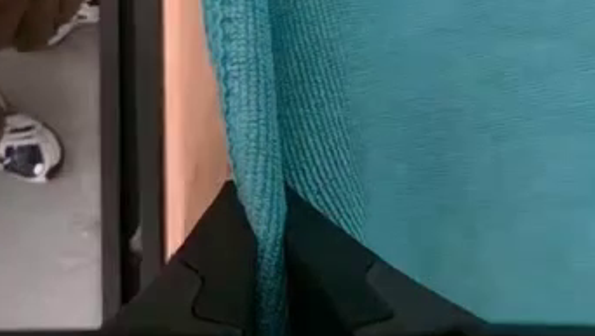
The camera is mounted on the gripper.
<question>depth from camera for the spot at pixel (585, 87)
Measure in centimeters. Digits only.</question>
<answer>13.8</answer>
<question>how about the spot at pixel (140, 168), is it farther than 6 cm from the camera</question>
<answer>yes</answer>
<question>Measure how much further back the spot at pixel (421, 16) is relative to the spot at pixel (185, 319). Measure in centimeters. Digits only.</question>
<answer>7.9</answer>
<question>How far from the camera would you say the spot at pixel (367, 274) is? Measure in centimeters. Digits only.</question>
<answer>7.2</answer>
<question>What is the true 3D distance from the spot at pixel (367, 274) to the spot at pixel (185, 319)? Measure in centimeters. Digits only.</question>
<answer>2.4</answer>
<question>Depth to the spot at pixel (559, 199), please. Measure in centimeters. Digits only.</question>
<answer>13.7</answer>
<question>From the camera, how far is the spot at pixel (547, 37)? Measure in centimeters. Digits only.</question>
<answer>13.9</answer>
